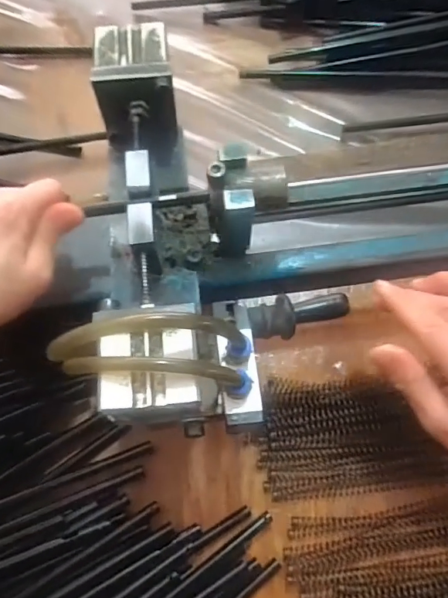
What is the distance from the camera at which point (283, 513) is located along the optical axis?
14.10 inches

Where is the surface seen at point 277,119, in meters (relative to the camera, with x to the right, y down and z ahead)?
(0.057, -0.190, 0.494)

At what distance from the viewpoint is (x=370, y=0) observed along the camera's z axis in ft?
1.613

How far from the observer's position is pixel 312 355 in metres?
0.397

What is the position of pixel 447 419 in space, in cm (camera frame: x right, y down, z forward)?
(13.3, 7.2, 27.8)

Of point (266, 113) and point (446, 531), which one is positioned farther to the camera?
point (266, 113)

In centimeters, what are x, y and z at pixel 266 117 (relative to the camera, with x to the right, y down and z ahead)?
(4.5, -19.2, 49.5)

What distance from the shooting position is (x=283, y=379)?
0.391 metres

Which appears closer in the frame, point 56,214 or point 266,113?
point 56,214

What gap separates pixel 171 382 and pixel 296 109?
368mm

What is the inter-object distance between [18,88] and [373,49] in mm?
383

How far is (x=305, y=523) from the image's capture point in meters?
0.355

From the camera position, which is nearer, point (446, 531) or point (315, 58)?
point (446, 531)

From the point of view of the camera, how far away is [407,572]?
1.122 feet

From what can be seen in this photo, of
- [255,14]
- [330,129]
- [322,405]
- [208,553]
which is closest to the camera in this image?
[208,553]

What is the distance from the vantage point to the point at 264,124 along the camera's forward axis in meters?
0.489

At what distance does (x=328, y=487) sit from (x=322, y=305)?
0.517ft

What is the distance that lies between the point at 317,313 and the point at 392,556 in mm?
198

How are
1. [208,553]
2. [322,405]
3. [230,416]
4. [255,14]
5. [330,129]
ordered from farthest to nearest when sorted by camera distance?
[255,14] → [330,129] → [322,405] → [208,553] → [230,416]

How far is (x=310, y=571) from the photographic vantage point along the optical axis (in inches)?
13.44

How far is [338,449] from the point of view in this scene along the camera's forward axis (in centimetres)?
37.4

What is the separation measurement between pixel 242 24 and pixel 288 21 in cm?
5.2
